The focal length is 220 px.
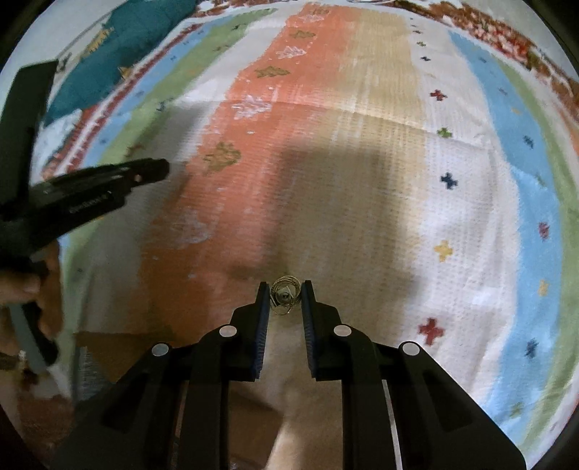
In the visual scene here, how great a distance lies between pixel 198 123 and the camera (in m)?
0.204

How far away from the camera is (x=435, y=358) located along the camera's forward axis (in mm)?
107

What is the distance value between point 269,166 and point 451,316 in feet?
0.582

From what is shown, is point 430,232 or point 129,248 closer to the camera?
point 430,232

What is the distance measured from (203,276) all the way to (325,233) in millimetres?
92

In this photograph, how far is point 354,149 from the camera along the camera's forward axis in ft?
0.538

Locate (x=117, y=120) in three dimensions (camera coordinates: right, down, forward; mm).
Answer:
(-300, -204, 262)

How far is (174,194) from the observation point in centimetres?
18.0

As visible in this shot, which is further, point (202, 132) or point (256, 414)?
point (202, 132)

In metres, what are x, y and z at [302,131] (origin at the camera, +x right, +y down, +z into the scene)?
(0.012, -0.091, 0.177)

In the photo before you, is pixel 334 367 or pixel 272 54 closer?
pixel 334 367

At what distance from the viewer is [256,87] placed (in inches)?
8.14

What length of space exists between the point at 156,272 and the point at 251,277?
85 millimetres

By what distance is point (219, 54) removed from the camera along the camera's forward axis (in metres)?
0.256

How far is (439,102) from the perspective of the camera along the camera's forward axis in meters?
0.165

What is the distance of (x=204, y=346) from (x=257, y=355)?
0.019 m

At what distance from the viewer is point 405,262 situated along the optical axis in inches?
5.23

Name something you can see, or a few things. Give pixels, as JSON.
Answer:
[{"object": "gold wire ornament", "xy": [286, 296]}]
